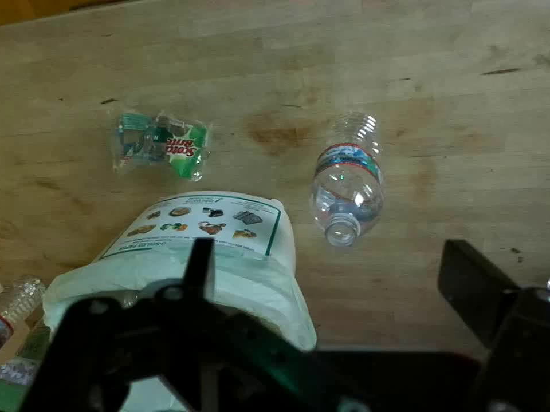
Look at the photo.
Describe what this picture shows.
A clear bottle and a crumpled Scotch-Brite wrapper lie on a worn wooden surface near a white lined bin with food pictures on it, with dark gripper parts in the foreground.
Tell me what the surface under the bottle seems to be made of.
The surface seems to be made of wood.
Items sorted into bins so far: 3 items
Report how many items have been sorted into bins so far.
So far, 3 items have been sorted into bins.
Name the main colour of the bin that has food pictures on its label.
The bin is mainly white.
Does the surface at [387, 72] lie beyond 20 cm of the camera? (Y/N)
Y
